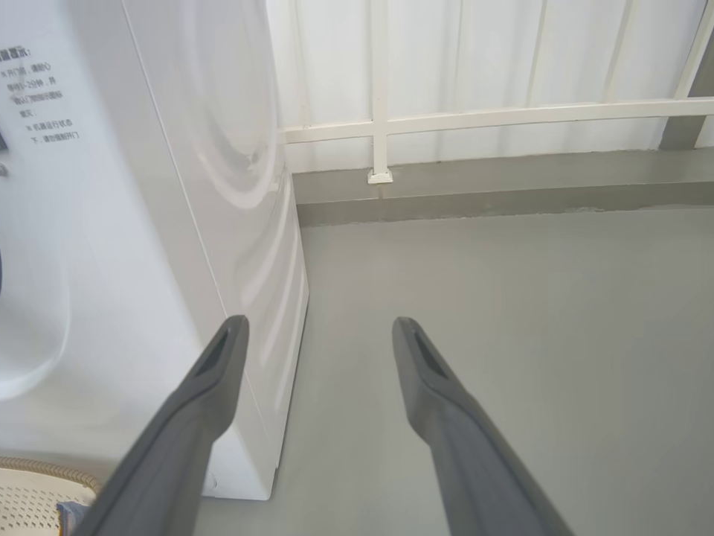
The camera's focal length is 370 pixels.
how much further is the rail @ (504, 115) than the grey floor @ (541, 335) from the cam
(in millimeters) Something like 395 millimeters.
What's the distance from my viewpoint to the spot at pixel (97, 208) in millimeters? About 205 millimeters from the camera.
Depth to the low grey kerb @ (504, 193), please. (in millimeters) About 1046 millimeters from the camera.
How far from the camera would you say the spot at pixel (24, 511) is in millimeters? Around 384 millimeters.
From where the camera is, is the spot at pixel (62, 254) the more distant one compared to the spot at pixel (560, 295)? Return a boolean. False
